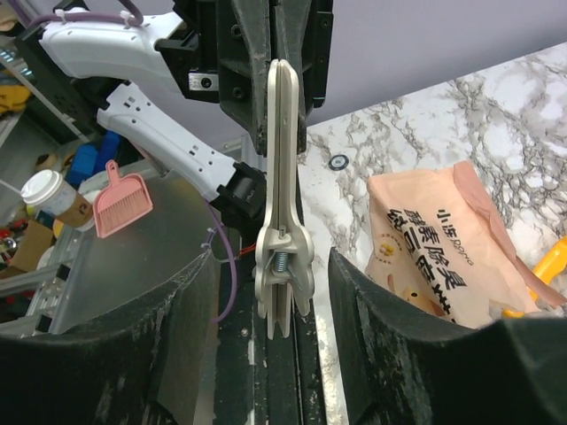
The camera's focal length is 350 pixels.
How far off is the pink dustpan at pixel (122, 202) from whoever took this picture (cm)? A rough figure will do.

Its depth is about 82 cm.

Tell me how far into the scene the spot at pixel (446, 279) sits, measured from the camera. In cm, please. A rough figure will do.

About 30 cm from the camera.

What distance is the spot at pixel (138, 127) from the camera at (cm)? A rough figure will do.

I'd estimate 47 cm.

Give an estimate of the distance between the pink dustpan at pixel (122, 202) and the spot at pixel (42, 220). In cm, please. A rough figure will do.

Straight line: 167 cm.

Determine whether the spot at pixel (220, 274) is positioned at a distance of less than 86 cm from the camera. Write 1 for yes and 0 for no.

1

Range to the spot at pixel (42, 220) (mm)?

Close to 2075 mm.

